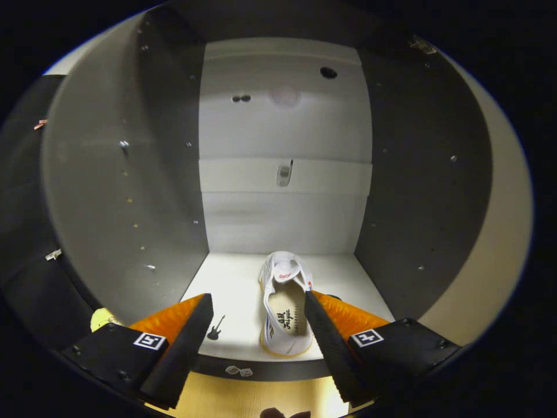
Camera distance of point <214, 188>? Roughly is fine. It's 37 cm away.
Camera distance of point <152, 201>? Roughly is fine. It's 20 cm away.
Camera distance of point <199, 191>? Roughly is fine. It's 36 cm away.
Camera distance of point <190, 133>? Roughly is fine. It's 29 cm away.
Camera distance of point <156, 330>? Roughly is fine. It's 7 cm away.
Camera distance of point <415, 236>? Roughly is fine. It's 22 cm away.
